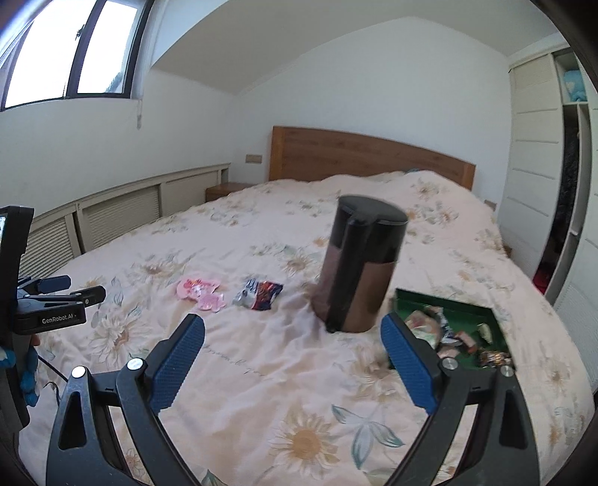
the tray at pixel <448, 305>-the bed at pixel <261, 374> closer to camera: bed
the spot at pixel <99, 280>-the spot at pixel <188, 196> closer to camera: spot at pixel <99, 280>
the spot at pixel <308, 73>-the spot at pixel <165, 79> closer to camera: spot at pixel <165, 79>
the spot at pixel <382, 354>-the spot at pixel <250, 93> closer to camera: spot at pixel <382, 354>
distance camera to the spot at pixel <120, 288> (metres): 0.410
